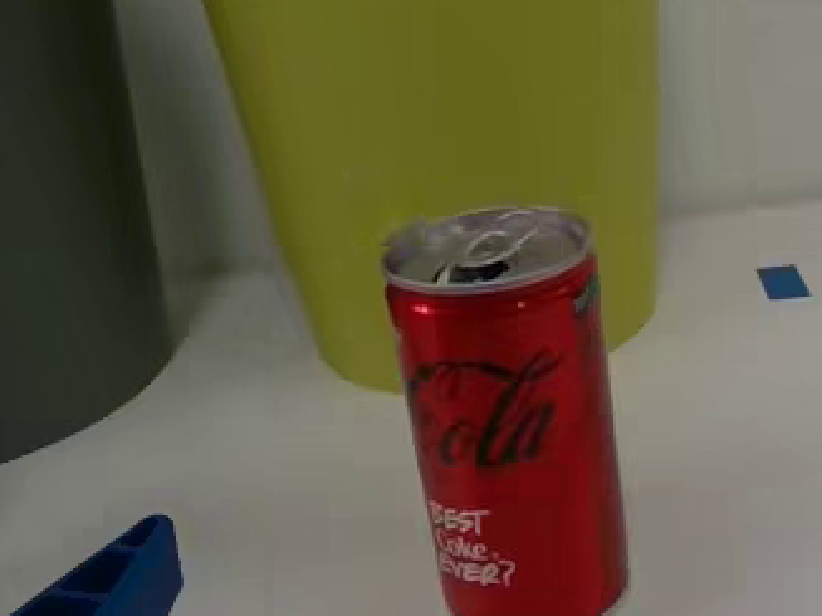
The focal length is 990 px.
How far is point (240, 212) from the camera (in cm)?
54.8
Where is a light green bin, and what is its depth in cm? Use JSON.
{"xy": [423, 38], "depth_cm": 33.1}
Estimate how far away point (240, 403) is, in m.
0.41
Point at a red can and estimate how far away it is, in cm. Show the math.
Position in the image: (509, 423)
Opposite edges: (414, 438), (611, 416)
Size in the image = √((611 - 414)² + (438 - 416)²) = 198 px
True size ≈ 4.9 cm
Depth = focal length × true size / size in the image = 990 × 4.9 / 198 = 24.5 cm
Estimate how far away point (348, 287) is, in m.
0.39
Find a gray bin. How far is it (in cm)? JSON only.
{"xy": [26, 149], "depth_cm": 35.9}
